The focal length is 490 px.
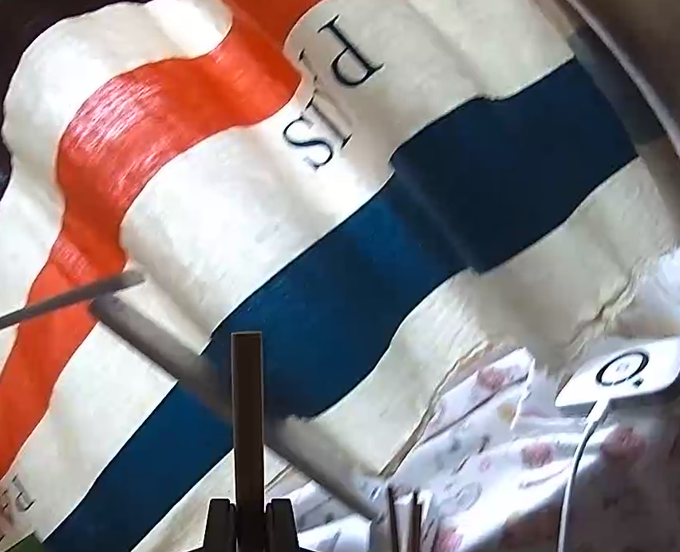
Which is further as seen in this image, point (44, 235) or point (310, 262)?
point (44, 235)

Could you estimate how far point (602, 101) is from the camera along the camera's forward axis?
23.7cm

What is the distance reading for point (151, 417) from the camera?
13.25 inches

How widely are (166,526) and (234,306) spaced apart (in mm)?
229

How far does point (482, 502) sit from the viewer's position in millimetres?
271

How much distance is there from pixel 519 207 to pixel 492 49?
0.108m

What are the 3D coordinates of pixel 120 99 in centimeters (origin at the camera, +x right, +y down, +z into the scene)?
(-11.1, -10.1, 23.5)

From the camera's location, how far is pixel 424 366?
27.3 cm

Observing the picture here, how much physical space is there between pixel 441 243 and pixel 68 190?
0.726ft

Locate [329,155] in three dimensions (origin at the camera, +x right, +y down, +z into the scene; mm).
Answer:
(-5, -73, 289)

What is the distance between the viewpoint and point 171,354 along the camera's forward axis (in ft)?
0.901

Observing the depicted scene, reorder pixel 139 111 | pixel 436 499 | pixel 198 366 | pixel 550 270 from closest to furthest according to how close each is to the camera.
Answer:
1. pixel 550 270
2. pixel 139 111
3. pixel 198 366
4. pixel 436 499

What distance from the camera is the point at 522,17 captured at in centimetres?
24.1

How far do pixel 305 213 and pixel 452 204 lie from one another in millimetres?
84

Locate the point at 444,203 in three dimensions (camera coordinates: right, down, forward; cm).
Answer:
(4.6, -3.3, 21.2)

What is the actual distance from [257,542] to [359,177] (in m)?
0.221

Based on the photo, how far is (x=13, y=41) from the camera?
0.771 feet

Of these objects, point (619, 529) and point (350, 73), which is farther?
point (619, 529)

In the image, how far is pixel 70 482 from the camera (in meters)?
0.346

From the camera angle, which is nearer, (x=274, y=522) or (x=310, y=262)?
(x=274, y=522)

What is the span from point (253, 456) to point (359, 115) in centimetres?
16.0

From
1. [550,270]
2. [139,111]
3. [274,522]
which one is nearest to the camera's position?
[274,522]

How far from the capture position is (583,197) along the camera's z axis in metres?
0.229
